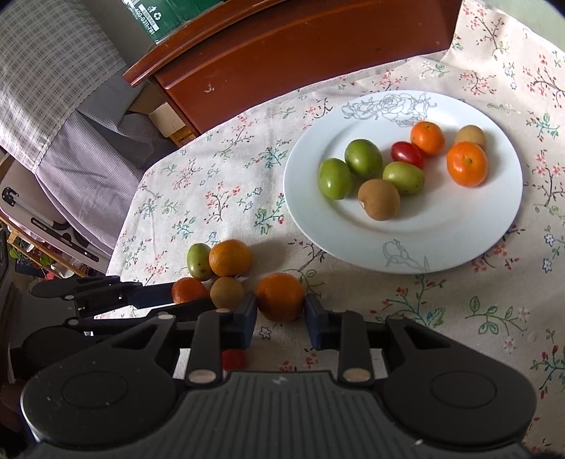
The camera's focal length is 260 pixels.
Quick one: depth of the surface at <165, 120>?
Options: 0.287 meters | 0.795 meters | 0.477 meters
0.477 meters
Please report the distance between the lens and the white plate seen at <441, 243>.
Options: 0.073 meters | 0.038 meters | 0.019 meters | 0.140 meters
0.140 meters
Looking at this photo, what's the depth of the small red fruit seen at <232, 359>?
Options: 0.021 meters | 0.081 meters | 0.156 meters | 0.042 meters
0.156 meters
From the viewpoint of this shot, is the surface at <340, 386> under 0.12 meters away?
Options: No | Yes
Yes
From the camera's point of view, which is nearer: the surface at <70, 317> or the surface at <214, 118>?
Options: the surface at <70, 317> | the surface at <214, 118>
the surface at <70, 317>
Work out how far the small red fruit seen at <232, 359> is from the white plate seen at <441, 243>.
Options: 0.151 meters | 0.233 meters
0.151 meters
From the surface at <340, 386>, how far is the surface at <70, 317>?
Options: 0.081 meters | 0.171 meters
0.171 meters
